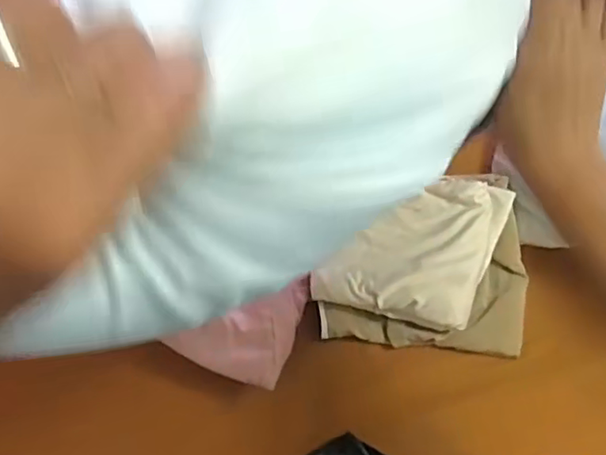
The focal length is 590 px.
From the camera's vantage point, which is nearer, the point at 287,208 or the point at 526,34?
the point at 287,208

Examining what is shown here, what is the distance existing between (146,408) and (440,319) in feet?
1.262

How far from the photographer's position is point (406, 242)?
657 mm

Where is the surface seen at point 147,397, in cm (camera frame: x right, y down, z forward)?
(-19.3, 21.2, 75.1)

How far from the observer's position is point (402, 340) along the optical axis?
66.7 centimetres

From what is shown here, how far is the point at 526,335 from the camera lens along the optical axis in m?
0.666

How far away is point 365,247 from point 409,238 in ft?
0.174

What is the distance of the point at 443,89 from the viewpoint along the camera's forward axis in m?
0.319

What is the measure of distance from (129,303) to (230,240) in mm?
49

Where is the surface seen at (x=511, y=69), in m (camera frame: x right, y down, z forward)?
(0.130, -0.099, 0.361)

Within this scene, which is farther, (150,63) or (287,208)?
(287,208)

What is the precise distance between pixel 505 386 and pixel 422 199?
0.235m

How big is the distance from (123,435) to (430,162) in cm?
58.6

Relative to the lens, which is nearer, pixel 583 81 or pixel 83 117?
pixel 83 117

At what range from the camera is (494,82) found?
35.9 centimetres

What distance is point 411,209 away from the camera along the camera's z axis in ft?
2.210

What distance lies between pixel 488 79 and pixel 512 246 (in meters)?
0.372

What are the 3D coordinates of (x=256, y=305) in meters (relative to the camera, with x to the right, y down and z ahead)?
(-0.049, 0.083, 0.633)

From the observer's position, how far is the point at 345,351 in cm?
67.7

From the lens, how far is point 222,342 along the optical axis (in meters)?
0.618

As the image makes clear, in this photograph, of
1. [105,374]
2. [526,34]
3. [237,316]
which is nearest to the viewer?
[526,34]

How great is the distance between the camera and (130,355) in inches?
29.26

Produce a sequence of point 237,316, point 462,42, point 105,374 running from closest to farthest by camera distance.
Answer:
point 462,42, point 237,316, point 105,374
